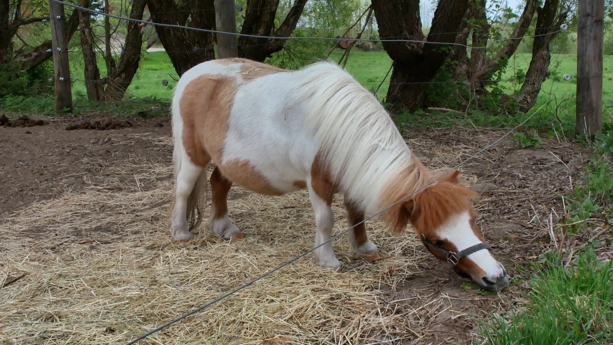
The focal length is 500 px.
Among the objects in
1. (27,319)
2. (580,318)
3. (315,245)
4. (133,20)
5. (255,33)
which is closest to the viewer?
(580,318)

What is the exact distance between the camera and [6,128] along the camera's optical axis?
7121 mm

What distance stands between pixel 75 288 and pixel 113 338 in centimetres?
75

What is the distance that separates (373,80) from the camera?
8.73m

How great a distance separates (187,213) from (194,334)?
1659mm

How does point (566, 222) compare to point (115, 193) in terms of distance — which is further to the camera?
point (115, 193)

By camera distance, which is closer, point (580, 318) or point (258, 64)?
point (580, 318)

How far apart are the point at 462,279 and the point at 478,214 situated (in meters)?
1.04

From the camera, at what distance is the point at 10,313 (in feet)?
8.98

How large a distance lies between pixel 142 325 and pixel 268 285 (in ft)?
2.47

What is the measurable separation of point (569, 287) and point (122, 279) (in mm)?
2551

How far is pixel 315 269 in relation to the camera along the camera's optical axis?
125 inches

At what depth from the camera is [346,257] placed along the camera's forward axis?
3.45m

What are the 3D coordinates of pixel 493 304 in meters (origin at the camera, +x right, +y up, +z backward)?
(0.93, -0.65, -2.46)

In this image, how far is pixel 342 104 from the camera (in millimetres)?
2928

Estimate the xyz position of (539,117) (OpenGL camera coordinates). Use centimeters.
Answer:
(259, 61, -552)

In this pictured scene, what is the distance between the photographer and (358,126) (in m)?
2.88

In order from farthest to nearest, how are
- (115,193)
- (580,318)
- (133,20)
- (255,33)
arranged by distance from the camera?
(255,33) → (115,193) → (133,20) → (580,318)

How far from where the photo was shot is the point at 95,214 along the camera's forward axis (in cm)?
446

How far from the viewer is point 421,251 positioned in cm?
342

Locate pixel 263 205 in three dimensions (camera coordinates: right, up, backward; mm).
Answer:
(-411, -311, -4703)

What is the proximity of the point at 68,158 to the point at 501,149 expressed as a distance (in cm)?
479

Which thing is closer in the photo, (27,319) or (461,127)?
(27,319)
